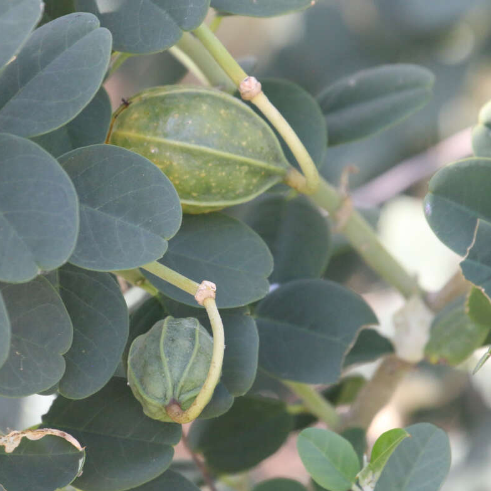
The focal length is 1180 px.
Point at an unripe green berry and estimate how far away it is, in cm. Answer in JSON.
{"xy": [169, 365], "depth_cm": 26.2}
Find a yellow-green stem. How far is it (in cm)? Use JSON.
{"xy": [262, 107], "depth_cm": 29.1}
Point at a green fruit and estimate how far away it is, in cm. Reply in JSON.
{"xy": [202, 144], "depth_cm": 28.4}
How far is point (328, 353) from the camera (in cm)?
32.1
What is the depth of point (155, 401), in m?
0.266
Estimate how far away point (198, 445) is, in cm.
36.7
